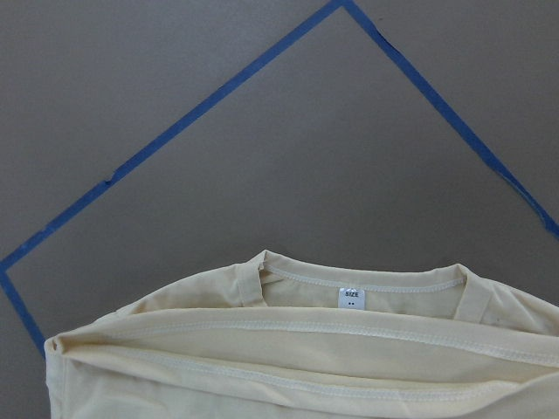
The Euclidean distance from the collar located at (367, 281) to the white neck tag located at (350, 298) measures 1.9 cm.
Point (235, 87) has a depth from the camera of 35.8 cm.
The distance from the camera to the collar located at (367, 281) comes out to 31.9 cm.
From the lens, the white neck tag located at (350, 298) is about 32.0 cm away.
